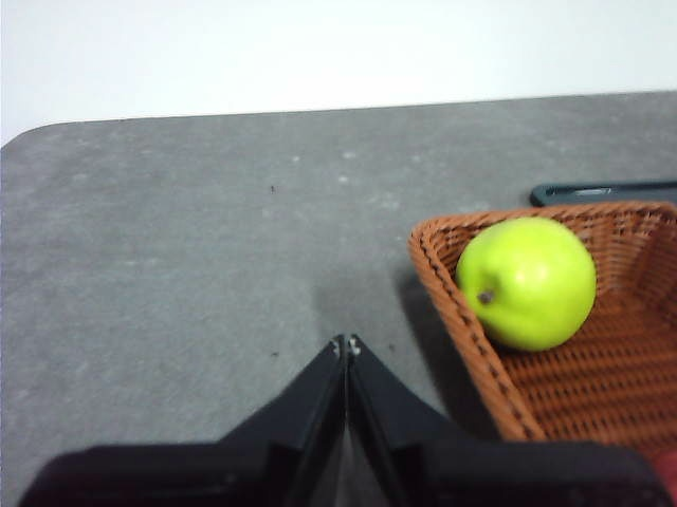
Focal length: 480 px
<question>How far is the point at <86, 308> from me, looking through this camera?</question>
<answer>about 33.9 cm</answer>
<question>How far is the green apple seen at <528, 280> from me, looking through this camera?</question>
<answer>about 24.2 cm</answer>
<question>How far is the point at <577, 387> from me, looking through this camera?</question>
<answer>about 26.0 cm</answer>
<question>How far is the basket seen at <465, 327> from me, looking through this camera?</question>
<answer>about 22.3 cm</answer>
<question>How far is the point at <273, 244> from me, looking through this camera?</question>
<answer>about 40.9 cm</answer>
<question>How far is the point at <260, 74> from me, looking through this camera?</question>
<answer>about 68.3 cm</answer>
